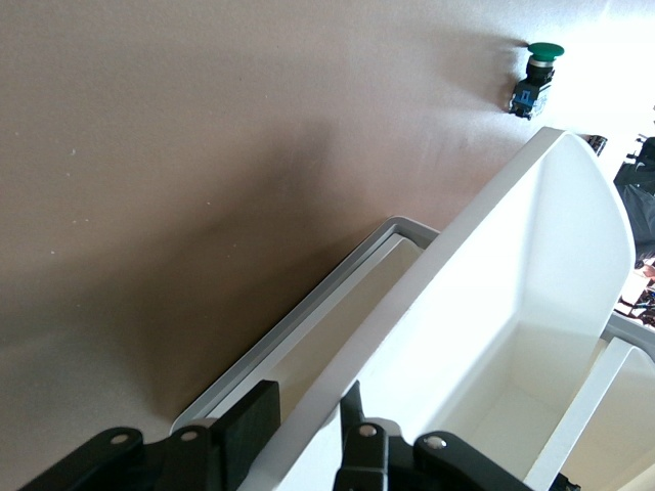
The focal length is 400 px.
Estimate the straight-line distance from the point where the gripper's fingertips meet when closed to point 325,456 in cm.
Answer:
3.2

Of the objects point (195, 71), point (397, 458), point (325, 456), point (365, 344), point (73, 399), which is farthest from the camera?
point (73, 399)

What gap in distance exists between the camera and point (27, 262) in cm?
19.1

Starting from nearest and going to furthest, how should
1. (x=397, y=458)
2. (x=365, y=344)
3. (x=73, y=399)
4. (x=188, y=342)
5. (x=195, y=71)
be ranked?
(x=397, y=458), (x=365, y=344), (x=195, y=71), (x=73, y=399), (x=188, y=342)

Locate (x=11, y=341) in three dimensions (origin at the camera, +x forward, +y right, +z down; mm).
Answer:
(203, -165, 47)

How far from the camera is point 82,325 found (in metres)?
0.226

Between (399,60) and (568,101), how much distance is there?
1.485ft

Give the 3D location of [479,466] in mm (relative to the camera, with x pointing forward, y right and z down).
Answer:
(98, 37, 54)

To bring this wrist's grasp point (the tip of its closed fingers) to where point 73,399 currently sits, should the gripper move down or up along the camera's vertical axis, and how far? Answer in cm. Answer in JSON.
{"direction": "down", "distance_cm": 3.1}

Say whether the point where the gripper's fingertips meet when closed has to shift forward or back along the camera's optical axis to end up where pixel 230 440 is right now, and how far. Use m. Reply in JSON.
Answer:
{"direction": "back", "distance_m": 0.051}

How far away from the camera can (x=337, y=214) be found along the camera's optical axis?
0.343 metres

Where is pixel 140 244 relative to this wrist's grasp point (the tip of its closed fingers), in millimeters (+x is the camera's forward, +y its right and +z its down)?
(64, -100, -65)

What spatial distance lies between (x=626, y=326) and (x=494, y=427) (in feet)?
0.482

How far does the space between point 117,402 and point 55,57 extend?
0.215m

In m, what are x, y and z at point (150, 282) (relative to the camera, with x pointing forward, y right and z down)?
(0.245, -0.112, 0.020)

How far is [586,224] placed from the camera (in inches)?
10.16

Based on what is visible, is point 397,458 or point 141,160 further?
point 141,160

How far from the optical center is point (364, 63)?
28.4cm

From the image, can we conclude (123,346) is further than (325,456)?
Yes

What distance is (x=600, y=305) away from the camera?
29.9 cm

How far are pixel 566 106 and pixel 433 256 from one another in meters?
0.601

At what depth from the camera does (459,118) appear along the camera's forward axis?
1.343ft

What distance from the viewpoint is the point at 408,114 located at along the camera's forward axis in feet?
1.137

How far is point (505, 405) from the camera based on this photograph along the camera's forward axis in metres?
0.389

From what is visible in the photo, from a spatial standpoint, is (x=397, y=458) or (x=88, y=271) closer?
(x=397, y=458)

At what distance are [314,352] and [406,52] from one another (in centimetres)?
26.1

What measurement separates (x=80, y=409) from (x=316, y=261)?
0.202 meters
